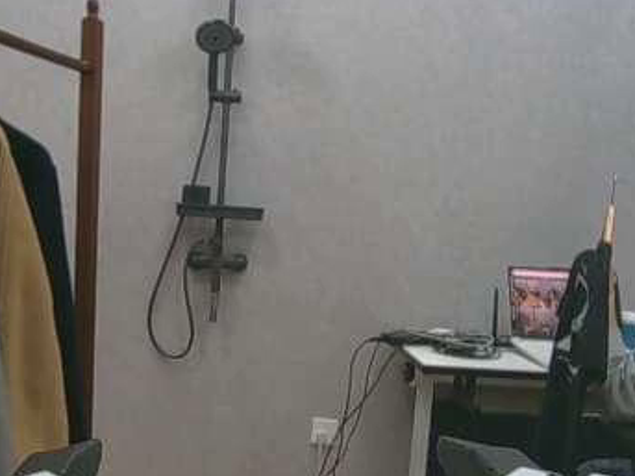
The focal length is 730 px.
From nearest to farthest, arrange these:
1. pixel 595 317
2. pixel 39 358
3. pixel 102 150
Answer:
pixel 39 358 < pixel 595 317 < pixel 102 150

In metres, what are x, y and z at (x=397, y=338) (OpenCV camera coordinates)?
(0.237, 0.303, 2.229)

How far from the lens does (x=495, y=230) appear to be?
2.51 m

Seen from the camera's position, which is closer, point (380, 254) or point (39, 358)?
point (39, 358)

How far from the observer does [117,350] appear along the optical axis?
2.38 meters

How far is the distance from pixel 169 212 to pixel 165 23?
0.61 meters

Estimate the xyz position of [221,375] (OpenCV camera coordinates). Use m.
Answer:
(-0.323, 0.461, 2.423)

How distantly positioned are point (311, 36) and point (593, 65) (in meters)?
0.92

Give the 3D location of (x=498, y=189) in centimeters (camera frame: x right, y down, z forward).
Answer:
(59.2, -15.5, 250.2)

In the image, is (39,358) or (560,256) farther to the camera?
(560,256)

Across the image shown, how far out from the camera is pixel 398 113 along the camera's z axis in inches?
96.70

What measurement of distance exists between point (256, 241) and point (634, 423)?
1250 millimetres

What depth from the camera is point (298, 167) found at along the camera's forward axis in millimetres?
2427

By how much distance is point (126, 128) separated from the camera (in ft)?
7.74

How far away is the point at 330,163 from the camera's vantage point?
243.8 centimetres

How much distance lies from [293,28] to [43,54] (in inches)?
46.65

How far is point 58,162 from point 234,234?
615mm

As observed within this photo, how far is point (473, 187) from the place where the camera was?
2.49 m

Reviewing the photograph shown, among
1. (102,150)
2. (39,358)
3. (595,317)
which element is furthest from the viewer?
(102,150)

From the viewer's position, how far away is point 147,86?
2.36 meters

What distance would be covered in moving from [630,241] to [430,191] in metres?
0.69

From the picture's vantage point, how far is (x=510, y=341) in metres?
2.28

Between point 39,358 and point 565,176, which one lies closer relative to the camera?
point 39,358
